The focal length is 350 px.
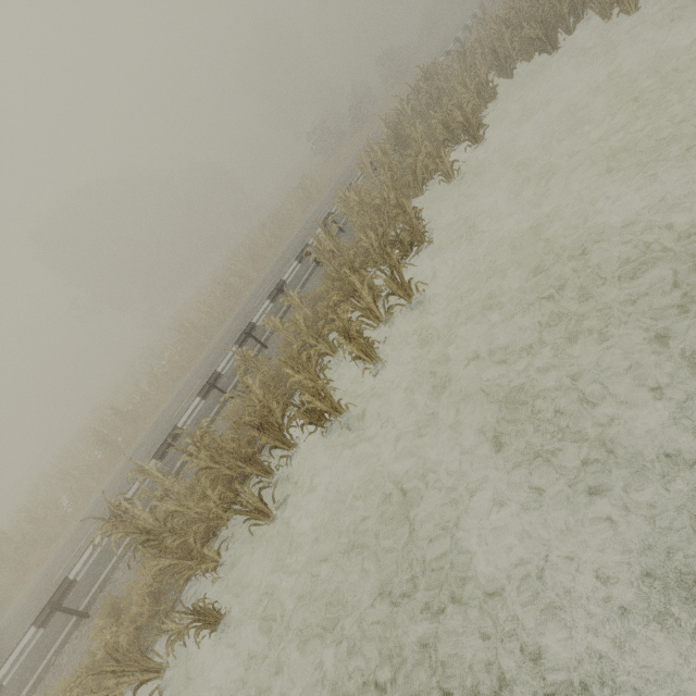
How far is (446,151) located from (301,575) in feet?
46.3

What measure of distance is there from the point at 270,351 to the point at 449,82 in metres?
13.9

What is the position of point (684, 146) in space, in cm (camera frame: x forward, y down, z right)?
(583, -338, 564)

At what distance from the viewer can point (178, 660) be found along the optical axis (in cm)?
617

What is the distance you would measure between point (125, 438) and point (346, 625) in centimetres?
1691

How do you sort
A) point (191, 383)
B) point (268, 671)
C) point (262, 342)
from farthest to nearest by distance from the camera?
1. point (191, 383)
2. point (262, 342)
3. point (268, 671)

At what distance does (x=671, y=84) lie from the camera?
7094 millimetres

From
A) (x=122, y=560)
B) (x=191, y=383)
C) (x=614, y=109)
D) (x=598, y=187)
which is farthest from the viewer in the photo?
(x=191, y=383)

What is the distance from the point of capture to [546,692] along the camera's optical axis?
3031 millimetres

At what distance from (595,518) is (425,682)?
247 centimetres

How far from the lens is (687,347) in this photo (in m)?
3.94

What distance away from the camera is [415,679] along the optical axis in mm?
3744

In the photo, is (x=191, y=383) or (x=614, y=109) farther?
(x=191, y=383)

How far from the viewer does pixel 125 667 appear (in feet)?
17.3

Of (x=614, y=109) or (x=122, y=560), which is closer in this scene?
(x=614, y=109)

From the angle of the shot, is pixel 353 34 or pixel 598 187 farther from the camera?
pixel 353 34

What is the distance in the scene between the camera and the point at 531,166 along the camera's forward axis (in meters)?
8.90

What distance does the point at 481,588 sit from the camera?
3.85 meters

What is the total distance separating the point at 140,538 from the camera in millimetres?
6367
